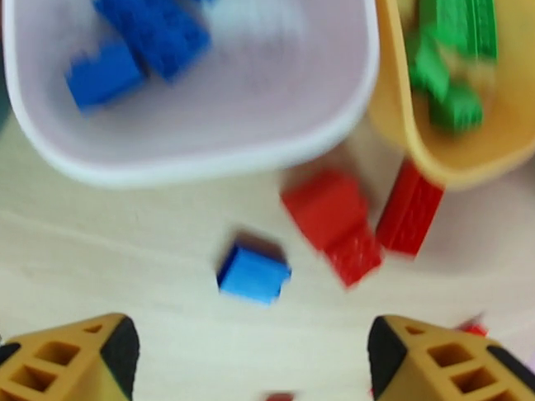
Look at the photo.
With a dark bar growing down from the image's top, would the larger red lego at <414, 201> stay uncovered longer than the blue lego at <159, 30>? Answer: Yes
Turning the picture a quarter turn counterclockwise, is the larger red lego at <414, 201> then above or below the blue lego at <159, 30>? Answer: Above
If the photo were read like a map with north at the top, which of the larger red lego at <414, 201> or the blue brick at <99, 80> would be further south? Answer: The larger red lego
Would shifting the blue brick at <99, 80> a little to the left in the picture bring it closer to the larger red lego at <414, 201> there? Answer: No
Suppose you trimmed away the right half of the picture. Would most of the blue brick at <99, 80> remain? Answer: Yes
